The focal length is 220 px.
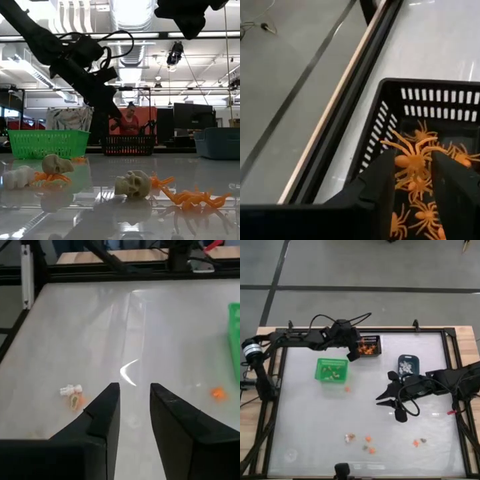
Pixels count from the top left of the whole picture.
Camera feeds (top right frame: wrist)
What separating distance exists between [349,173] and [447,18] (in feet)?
0.867

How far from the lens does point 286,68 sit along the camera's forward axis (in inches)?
71.63

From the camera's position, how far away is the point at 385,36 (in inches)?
12.48

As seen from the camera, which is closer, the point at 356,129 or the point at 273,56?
the point at 356,129

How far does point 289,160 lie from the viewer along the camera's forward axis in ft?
4.359

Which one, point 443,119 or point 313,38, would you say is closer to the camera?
point 443,119

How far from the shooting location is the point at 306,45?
74.85 inches

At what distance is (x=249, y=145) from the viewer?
59.52 inches

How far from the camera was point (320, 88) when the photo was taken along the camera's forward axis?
1.562 meters

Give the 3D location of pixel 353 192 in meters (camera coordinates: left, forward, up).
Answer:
(0.002, 0.065, -0.022)

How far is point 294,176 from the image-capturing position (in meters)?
0.239

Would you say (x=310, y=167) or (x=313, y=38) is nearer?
(x=310, y=167)

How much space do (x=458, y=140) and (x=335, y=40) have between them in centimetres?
175.1

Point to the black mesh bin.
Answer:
(446, 106)

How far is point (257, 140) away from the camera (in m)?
1.508

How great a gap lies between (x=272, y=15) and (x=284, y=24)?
11.92 inches

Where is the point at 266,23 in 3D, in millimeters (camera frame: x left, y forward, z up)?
(922, 2343, 971)

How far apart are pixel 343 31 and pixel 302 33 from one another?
414 millimetres
